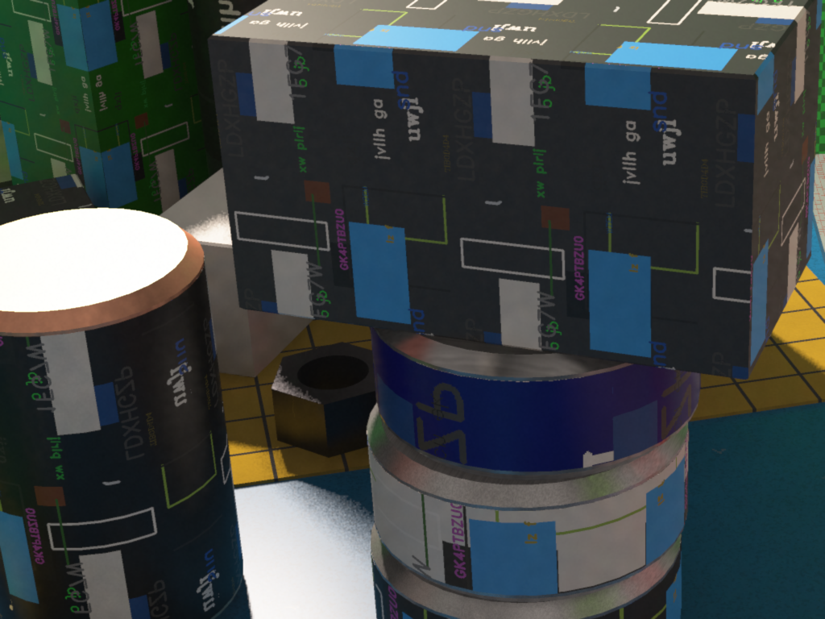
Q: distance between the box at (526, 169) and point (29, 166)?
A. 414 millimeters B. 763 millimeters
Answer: A.
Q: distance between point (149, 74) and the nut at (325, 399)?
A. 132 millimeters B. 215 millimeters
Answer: B.
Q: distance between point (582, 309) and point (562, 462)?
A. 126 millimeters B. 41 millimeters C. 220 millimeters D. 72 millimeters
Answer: B.
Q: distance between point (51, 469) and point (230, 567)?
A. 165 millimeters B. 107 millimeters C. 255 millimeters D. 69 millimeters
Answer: D.
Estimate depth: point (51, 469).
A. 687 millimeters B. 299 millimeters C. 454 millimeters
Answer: C.
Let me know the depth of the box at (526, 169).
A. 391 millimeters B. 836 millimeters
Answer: A.
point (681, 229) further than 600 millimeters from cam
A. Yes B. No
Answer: B.
